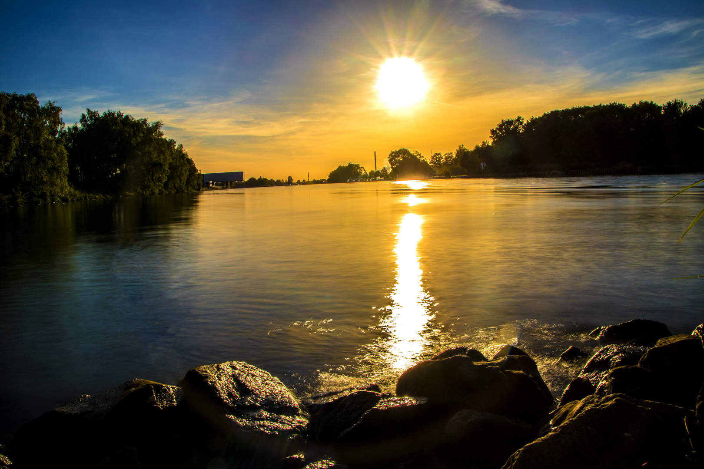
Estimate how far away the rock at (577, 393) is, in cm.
326.4
